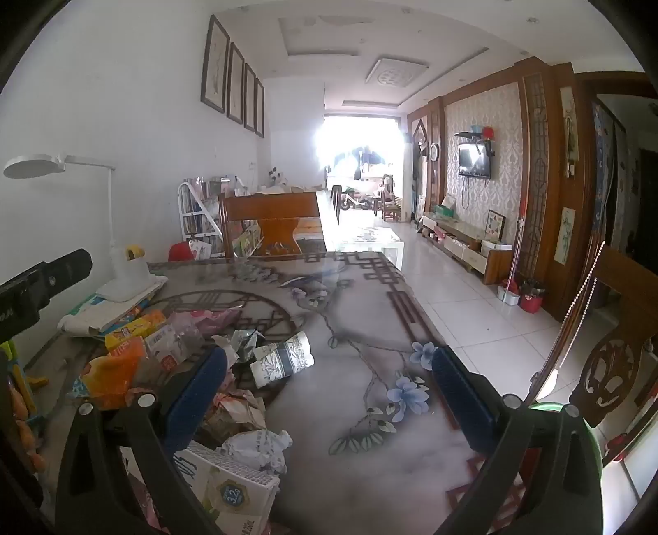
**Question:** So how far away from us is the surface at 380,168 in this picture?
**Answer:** 193 in

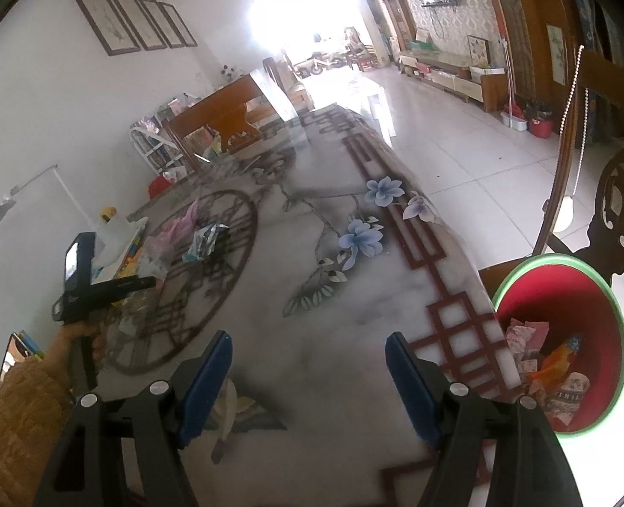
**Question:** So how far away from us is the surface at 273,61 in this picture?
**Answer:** 25 in

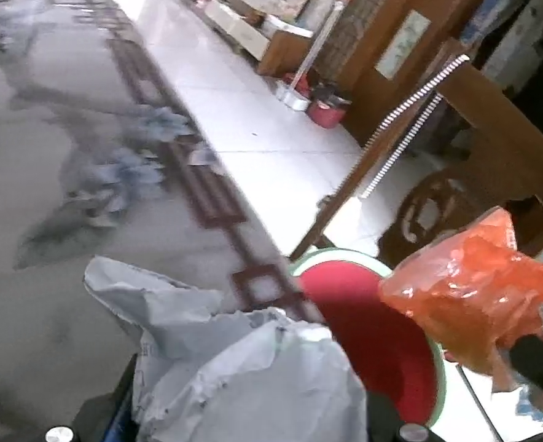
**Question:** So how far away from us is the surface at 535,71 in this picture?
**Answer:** 115 in

